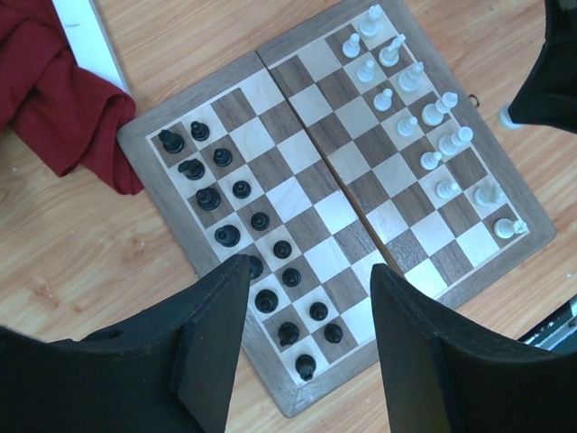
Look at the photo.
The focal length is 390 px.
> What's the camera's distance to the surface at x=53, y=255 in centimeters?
36.0 cm
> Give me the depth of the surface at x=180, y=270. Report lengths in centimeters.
36.0 cm
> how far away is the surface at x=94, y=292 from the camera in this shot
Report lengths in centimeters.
35.7 cm
